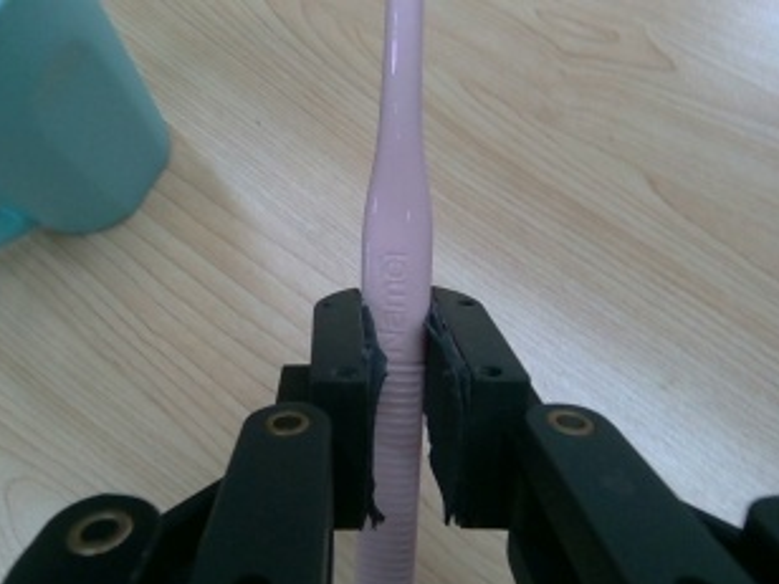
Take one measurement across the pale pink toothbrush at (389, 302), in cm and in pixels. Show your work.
Physical size: about 1.2 cm
Opposite edges: (363, 302), (429, 304)
Size in pixels = sqrt((429 - 363)^2 + (304 - 302)^2) = 66 px
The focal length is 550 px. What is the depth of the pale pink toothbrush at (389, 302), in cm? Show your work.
Depth = focal length * physical size / size in pixels = 550 * 1.2 / 66 = 10.0 cm
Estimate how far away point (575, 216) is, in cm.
20.6
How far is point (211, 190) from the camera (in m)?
0.232
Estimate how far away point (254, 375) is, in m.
0.204
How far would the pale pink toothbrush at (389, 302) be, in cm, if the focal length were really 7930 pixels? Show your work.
Depth = focal length * physical size / size in pixels = 7930 * 1.2 / 66 = 144.2 cm
